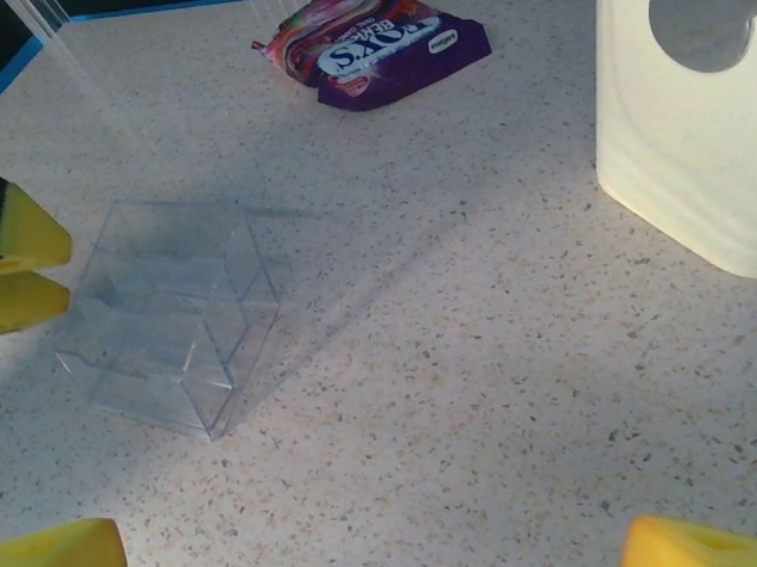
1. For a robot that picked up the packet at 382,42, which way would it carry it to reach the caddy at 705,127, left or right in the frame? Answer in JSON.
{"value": "right"}
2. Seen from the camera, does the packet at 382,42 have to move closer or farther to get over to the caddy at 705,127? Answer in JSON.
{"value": "closer"}
